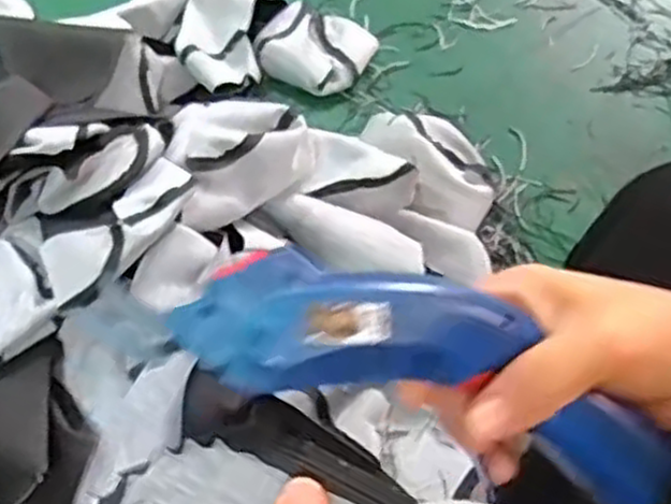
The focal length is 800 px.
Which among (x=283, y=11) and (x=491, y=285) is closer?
(x=491, y=285)

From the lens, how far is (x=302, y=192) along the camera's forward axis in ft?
2.780

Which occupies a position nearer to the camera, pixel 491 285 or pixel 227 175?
pixel 491 285

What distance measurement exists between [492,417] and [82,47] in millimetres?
765

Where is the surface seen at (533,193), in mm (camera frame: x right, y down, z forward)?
(236, -69, 957)

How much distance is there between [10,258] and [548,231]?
1.903ft

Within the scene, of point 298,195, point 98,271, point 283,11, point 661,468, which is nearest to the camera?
point 661,468

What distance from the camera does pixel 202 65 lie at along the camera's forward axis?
947mm

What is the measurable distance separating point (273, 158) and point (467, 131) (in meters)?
0.312

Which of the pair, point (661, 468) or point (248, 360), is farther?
point (661, 468)

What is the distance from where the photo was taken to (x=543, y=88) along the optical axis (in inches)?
40.50

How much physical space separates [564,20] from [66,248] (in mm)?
755

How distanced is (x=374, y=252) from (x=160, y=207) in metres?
0.233

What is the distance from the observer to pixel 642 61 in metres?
1.040

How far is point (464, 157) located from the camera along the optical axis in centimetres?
96.0

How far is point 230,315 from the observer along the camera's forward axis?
0.282m

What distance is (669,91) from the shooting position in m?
1.015

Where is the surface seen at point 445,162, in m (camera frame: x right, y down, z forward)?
(0.129, -0.105, 0.945)

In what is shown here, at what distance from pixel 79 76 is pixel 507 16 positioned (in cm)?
56.8

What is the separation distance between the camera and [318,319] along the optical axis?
11.21 inches

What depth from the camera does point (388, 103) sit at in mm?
1019

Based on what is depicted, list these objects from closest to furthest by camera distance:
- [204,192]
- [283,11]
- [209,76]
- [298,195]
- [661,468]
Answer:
[661,468] → [204,192] → [298,195] → [209,76] → [283,11]

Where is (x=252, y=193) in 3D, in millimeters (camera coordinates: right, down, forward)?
(-79, -56, 769)
